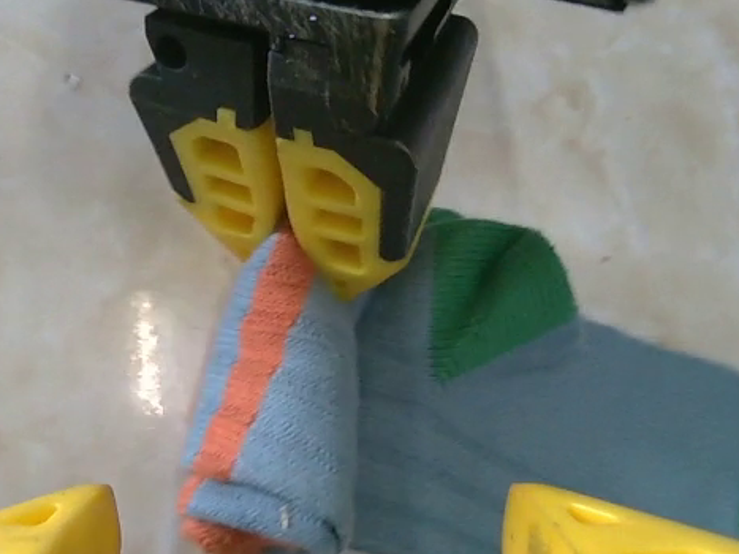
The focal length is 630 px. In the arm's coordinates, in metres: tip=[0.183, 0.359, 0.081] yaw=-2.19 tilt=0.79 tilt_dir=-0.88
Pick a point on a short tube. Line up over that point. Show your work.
Short tube: pixel (276, 418)
Going straight down, the gripper lands at: (273, 510)
Offset right in the picture ≈ 0.001 m
Offset up in the picture ≈ 0.018 m
Picture right, in the arm's axes = (cos(yaw), sin(yaw)) = (cos(-2.19), sin(-2.19)) = (-0.580, -0.814)
Picture up, in the arm's axes = (-sin(yaw), cos(yaw)) = (0.814, -0.580)
Move = offset right × picture right + offset up × picture up = 0.001 × (-0.580, -0.814) + 0.018 × (0.814, -0.580) = (0.014, -0.011) m
New position = tip + move = (0.183, 0.359) + (0.014, -0.011) = (0.197, 0.348) m
Length of the move = √(0.014² + (-0.011)²) = 0.018 m
Lined up before moving (within 0.02 m)? 0.018 < 0.02, so yes
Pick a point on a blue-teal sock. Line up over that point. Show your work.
Blue-teal sock: pixel (545, 402)
Going straight down, the gripper lands at: (273, 510)
Offset right in the picture ≈ 0.089 m
Offset up in the picture ≈ 0.027 m
Picture right, in the arm's axes = (cos(yaw), sin(yaw)) = (cos(-2.19), sin(-2.19)) = (-0.580, -0.814)
Picture up, in the arm's axes = (-sin(yaw), cos(yaw)) = (0.814, -0.580)
Move = offset right × picture right + offset up × picture up = 0.089 × (-0.580, -0.814) + 0.027 × (0.814, -0.580) = (-0.030, -0.088) m
New position = tip + move = (0.183, 0.359) + (-0.030, -0.088) = (0.153, 0.271) m
Length of the move = √((-0.030)² + (-0.088)²) = 0.093 m
Lined up before moving (within 0.02 m)? 0.093 ≥ 0.02, so no
